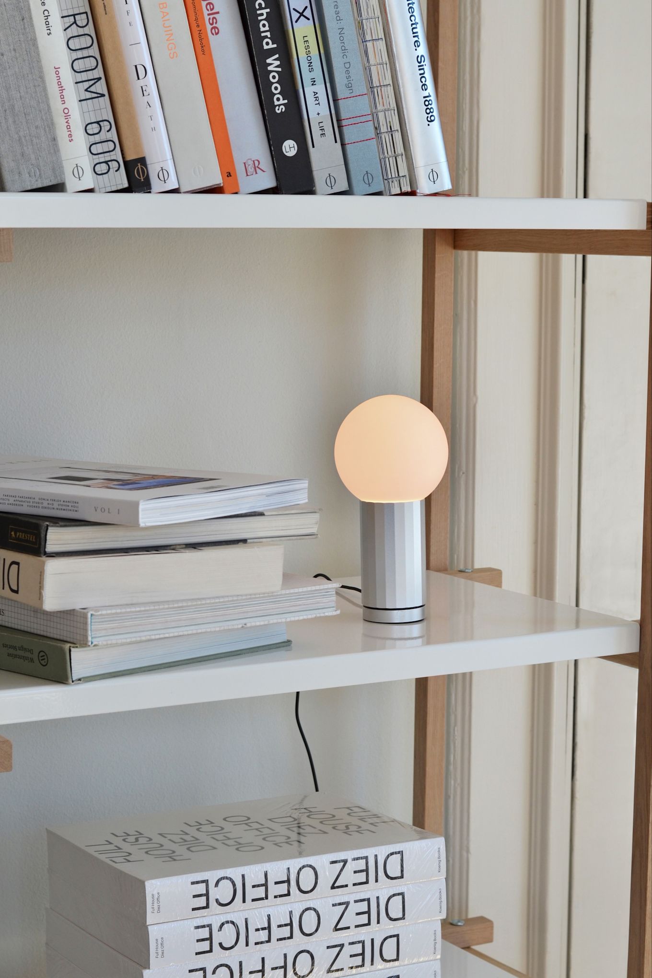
direct distance pixel (237, 348)–the hardcover book @ (241, 857) (metres) = 0.51
direct distance the table lamp @ (392, 498)–the aluminium cylinder lamp base @ (393, 561) (metres) = 0.06
direct distance pixel (535, 273)–pixel (594, 810) (metres) = 0.58
camera depth of the hardcover book @ (241, 857) (metres) = 1.44
distance camera to the aluminium cylinder lamp base (metres) = 1.51
greater camera distance (the table lamp, pixel (594, 810)) = pixel (594, 810)
